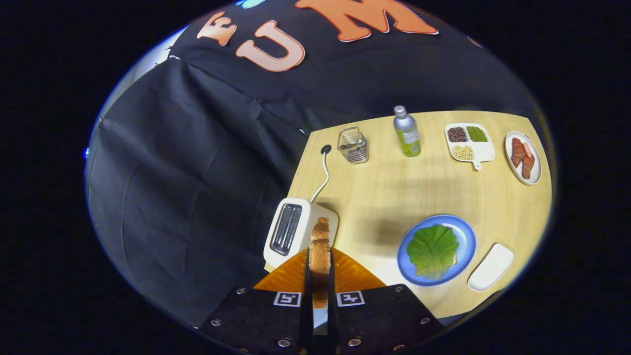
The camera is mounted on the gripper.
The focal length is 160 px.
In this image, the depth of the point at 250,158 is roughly 913 millimetres.
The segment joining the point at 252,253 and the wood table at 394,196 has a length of 773 millimetres.
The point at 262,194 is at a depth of 940 millimetres.
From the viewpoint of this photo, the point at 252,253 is 751 millimetres away.
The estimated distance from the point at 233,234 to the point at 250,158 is 520 millimetres.
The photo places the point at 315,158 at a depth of 740 millimetres.
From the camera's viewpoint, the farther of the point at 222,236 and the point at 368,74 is the point at 222,236.
